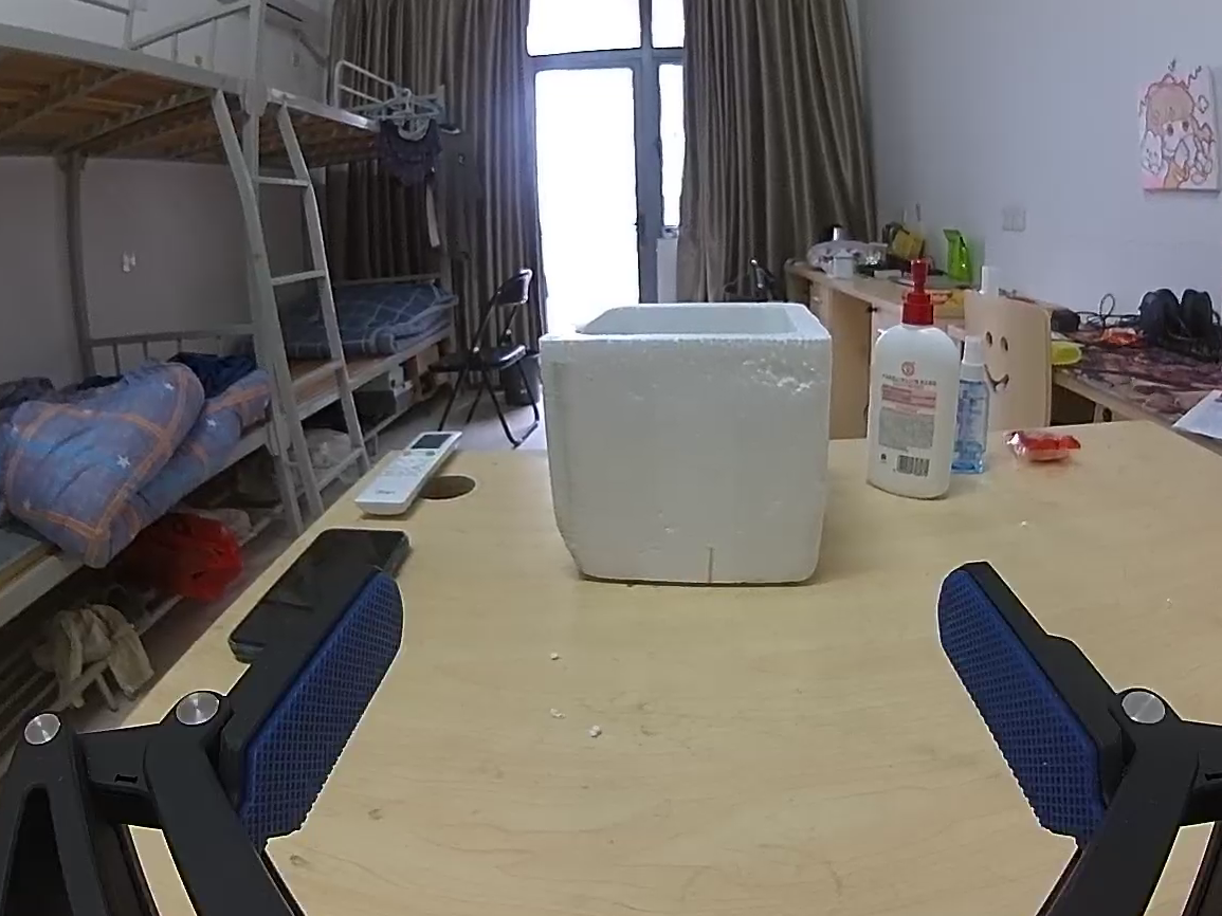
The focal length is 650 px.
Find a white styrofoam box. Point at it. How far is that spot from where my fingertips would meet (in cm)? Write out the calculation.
Where the fingertips would meet: pixel (667, 548), depth ≈ 13.1 cm
White styrofoam box: pixel (685, 443), depth ≈ 38.0 cm
Ahead = object depth - fingertip depth = 38.0 - 13.1 = 24.9 cm
Right of the fingertips ≈ 1.0 cm
Down from the fingertips ≈ 0.3 cm
Distance = √(ahead² + right² + down²) = √(24.9² + 1.0² + 0.3²) = 24.9 cm
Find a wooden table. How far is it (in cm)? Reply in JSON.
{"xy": [666, 805], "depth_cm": 22.8}
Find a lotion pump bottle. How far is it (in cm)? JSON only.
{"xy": [910, 399], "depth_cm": 50.0}
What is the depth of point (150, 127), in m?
1.55
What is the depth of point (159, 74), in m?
1.12
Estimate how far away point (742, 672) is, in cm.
31.6
